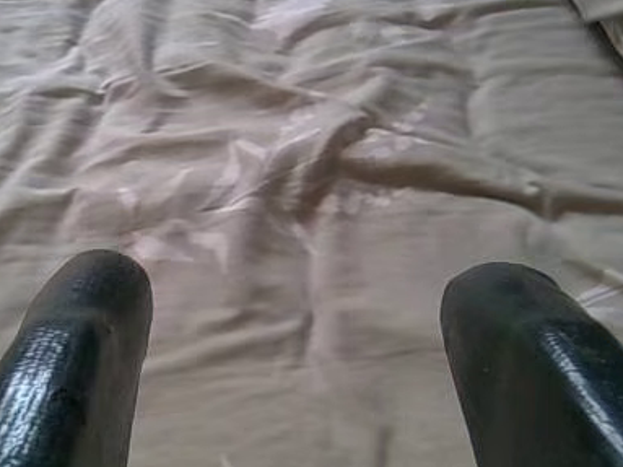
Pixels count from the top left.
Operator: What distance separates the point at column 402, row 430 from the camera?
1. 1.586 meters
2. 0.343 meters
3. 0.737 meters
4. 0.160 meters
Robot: 2
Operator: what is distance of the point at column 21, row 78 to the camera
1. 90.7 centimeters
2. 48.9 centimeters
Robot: 2
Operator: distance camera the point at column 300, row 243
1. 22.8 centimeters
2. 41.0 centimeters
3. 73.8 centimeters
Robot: 2
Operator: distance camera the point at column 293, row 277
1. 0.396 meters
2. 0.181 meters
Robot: 1
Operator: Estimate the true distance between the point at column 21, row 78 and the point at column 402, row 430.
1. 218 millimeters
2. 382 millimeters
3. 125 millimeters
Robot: 2
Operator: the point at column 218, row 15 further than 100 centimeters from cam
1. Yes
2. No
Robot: 2
